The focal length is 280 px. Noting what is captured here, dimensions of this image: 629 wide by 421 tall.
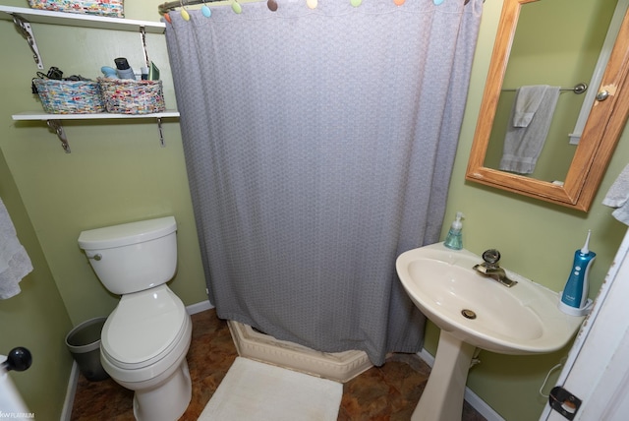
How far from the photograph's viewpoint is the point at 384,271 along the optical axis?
1340 millimetres

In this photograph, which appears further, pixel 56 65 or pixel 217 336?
pixel 217 336

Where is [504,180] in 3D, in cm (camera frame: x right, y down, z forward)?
(74, -12, 107)

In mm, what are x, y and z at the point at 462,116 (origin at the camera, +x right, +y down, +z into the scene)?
(633, -402, 1183)

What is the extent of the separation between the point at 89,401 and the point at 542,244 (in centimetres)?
224

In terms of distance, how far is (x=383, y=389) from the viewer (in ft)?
5.00

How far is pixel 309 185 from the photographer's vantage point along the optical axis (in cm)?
133

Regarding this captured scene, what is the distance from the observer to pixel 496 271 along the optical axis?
108 cm

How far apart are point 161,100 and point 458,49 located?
1377 mm

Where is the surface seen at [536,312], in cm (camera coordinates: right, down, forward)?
(75, 34, 93)

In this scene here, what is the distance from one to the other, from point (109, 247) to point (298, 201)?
0.99 metres

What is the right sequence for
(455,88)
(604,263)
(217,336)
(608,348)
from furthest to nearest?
(217,336), (455,88), (604,263), (608,348)

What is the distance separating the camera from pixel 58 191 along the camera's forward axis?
1416 millimetres

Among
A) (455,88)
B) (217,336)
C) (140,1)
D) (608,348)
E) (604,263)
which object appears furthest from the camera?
(217,336)

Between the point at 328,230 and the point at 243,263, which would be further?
the point at 243,263

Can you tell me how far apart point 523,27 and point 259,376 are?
200 cm

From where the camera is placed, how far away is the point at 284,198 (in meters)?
1.40

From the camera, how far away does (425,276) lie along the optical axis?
47.5 inches

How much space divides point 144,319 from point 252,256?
60 cm

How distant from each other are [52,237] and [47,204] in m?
0.18

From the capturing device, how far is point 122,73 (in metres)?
1.29

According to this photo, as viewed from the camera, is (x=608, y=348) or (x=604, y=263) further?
(x=604, y=263)

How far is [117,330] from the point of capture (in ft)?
4.23
